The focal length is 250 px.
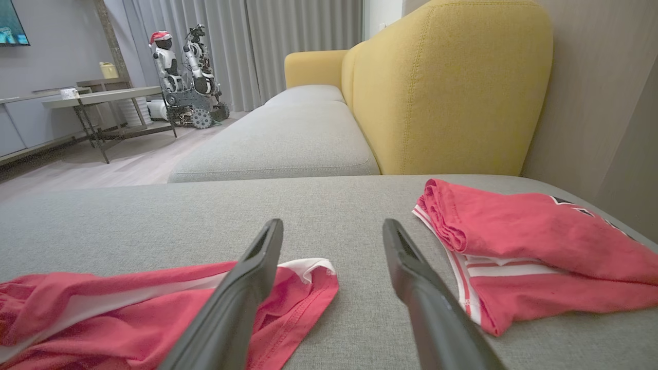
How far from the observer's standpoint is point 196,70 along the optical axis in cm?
250.3

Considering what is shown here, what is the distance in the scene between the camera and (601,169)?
0.419m

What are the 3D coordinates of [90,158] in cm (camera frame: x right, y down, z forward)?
(-185.4, -36.7, 189.3)

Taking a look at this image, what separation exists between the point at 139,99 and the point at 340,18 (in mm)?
2527

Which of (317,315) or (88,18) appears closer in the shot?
(317,315)

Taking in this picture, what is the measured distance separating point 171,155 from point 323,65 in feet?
5.450

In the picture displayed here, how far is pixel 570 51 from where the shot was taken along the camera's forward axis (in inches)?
17.86

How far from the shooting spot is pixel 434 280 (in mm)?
76

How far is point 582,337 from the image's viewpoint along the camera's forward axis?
0.177m

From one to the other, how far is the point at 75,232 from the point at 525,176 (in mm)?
835

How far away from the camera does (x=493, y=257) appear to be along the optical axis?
0.660 ft

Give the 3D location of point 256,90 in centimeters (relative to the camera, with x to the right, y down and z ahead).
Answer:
(-100.5, -156.4, 342.0)

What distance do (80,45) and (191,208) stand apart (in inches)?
134.18

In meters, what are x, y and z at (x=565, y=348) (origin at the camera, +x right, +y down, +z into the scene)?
(0.167, 0.102, 0.172)

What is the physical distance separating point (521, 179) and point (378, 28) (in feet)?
7.598

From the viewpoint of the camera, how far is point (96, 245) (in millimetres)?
285

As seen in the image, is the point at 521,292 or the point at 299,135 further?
the point at 299,135

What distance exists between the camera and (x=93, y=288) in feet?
0.560

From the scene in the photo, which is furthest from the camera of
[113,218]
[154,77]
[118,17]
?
[154,77]

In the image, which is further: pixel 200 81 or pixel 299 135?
pixel 200 81

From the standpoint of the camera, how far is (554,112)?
497 mm

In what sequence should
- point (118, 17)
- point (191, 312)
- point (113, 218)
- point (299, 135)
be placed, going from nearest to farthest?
point (191, 312) → point (113, 218) → point (299, 135) → point (118, 17)

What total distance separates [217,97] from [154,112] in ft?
2.832
